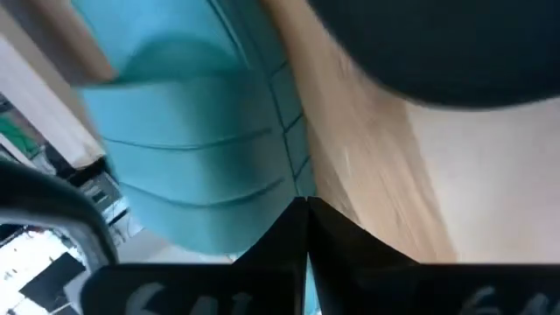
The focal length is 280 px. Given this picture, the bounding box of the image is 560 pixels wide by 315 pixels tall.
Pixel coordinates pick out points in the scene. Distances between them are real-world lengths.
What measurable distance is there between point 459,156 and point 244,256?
7.9 centimetres

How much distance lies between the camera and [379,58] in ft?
0.293

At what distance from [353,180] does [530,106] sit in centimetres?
7.1

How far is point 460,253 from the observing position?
12.4 centimetres

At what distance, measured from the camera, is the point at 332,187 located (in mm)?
146

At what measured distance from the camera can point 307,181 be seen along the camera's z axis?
14.4cm

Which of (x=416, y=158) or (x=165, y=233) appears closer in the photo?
(x=416, y=158)

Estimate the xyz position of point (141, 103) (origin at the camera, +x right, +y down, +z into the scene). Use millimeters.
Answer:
(-51, -21, 103)

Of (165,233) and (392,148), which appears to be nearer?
(392,148)

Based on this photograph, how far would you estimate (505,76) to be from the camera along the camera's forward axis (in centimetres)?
7.4

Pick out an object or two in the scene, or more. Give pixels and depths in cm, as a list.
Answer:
- mid-table black slide (455, 44): 7.5 cm
- teal slide (192, 150): 10.4 cm

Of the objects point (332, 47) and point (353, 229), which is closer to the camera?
point (353, 229)

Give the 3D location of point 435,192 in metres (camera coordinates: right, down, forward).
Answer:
(0.060, 0.013, 0.111)

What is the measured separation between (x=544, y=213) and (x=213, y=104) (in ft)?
0.378

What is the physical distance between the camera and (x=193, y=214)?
0.394 ft

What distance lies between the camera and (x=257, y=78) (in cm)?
10.3

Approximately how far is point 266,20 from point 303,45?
0.053ft

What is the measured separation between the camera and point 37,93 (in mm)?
197
